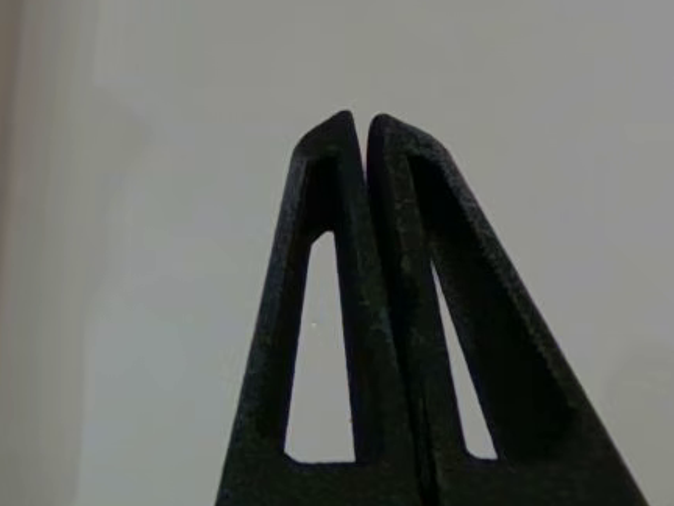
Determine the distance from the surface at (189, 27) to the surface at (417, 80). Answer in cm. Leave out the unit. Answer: 7.2
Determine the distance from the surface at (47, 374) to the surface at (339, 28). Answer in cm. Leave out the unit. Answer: 13.3
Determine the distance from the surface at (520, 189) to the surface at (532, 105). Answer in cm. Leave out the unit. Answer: 3.0
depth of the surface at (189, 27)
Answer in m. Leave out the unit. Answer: 0.301
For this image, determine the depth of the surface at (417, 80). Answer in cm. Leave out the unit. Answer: 28.9
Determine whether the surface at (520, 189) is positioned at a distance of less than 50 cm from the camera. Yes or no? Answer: yes
